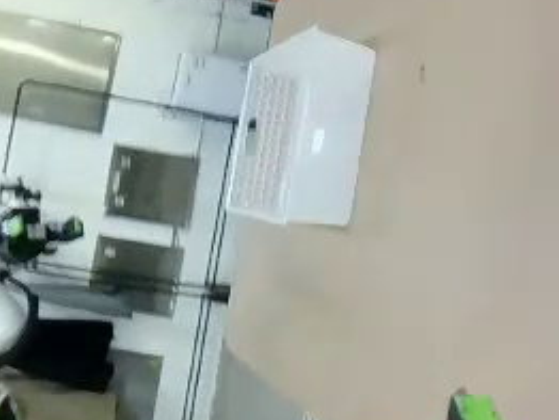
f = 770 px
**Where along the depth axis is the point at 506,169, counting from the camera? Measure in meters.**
0.55 m

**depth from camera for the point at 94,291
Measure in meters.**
4.28 m

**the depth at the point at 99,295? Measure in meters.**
4.29 m

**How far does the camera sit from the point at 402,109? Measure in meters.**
0.74 m

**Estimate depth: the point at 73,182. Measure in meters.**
4.25 m

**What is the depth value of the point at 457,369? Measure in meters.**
0.57 m

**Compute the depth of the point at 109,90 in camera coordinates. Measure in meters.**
4.29 m

